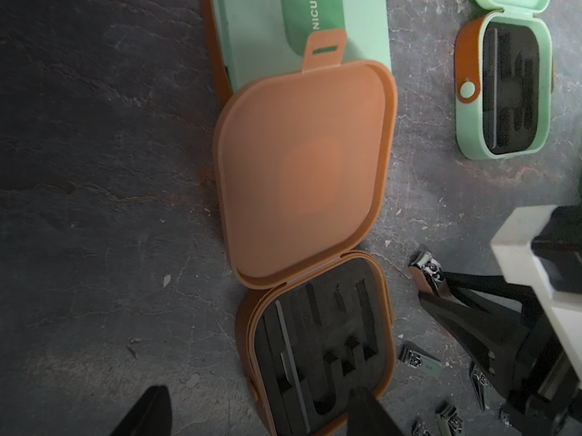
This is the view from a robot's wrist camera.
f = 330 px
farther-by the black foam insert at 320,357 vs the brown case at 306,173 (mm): 44
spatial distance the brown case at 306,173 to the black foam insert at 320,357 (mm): 117
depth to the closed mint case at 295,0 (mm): 175
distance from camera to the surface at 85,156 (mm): 150
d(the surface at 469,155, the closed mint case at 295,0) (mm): 200
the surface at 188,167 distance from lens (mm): 177
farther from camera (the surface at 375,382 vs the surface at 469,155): surface at 469,155
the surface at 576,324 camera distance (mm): 182
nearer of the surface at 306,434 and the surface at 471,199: surface at 306,434
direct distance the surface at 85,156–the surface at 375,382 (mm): 234
